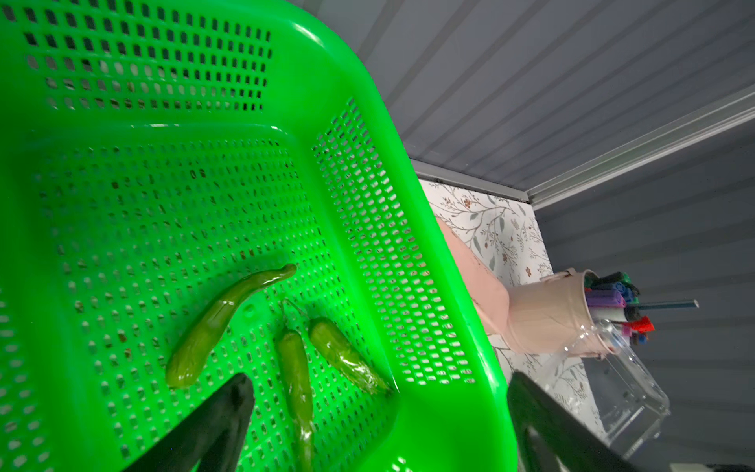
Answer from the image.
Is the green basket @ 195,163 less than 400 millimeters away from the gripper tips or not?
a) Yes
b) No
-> a
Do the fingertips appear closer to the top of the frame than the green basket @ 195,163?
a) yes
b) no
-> b
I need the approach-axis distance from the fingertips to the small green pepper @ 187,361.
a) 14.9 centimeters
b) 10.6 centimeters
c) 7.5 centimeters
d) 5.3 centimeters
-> d
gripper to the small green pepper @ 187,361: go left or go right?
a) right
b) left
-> b
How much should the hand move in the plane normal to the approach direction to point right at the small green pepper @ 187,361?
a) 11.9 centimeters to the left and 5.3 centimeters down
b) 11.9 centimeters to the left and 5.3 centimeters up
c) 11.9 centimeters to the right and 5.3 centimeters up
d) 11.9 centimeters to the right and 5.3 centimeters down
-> a
